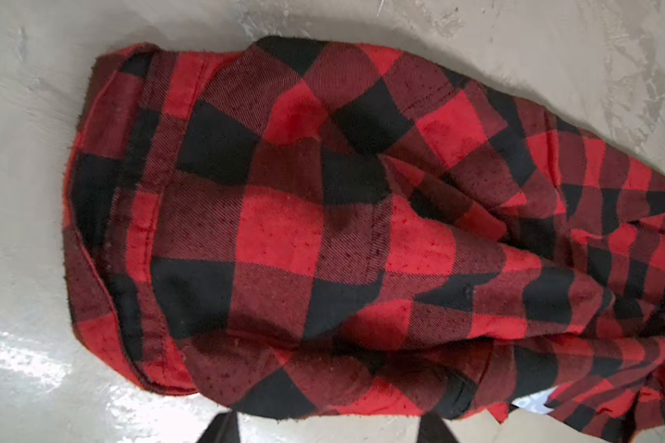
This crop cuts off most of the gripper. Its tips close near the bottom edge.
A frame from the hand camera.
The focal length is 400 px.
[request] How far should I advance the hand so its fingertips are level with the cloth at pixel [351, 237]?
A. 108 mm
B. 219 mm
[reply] A. 108 mm
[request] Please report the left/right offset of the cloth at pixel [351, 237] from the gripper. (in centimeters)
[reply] right 1.4 cm
